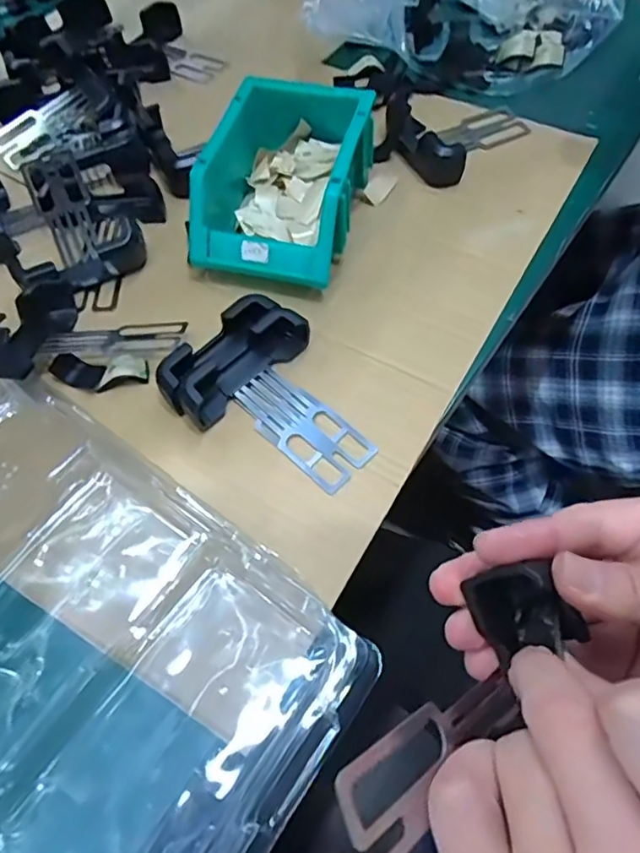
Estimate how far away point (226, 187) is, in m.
0.406
